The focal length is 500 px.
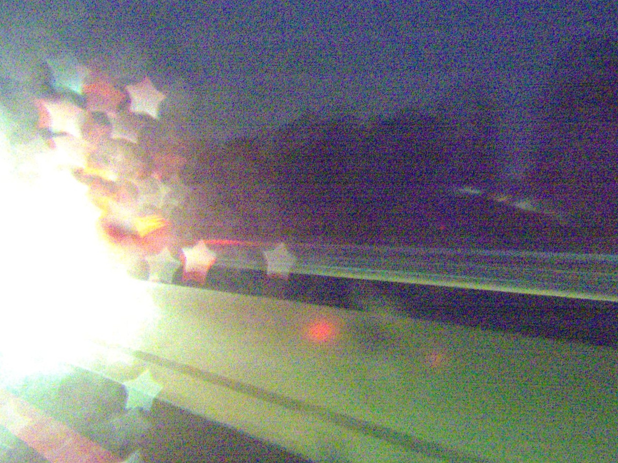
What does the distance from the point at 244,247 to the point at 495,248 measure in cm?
2091

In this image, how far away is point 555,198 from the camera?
110 feet

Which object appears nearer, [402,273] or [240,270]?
[402,273]

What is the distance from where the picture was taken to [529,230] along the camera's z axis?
3260cm

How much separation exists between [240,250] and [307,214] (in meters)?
7.90

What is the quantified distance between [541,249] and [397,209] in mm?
12943

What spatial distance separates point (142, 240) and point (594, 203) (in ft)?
137

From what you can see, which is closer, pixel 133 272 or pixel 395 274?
pixel 395 274

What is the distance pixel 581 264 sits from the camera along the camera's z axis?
26.2 m

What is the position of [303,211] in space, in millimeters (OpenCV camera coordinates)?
(-600, -1885, 48506)

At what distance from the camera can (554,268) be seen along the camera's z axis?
2717 cm

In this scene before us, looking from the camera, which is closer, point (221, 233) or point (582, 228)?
point (582, 228)

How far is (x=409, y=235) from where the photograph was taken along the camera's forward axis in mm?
37252

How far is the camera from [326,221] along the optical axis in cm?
4366

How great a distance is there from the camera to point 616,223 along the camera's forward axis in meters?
29.4

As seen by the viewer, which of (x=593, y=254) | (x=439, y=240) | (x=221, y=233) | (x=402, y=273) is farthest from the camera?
(x=221, y=233)

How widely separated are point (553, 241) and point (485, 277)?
596 inches

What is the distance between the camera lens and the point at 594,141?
3523cm

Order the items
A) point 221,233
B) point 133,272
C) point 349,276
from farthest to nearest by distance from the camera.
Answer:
1. point 221,233
2. point 133,272
3. point 349,276

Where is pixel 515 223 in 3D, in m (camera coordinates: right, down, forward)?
(13.66, -0.51, 33.35)

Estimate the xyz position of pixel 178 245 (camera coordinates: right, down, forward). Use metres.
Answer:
(-12.89, 1.35, 48.79)

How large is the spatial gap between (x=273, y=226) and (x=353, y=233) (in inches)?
410

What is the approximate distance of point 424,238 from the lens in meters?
36.2
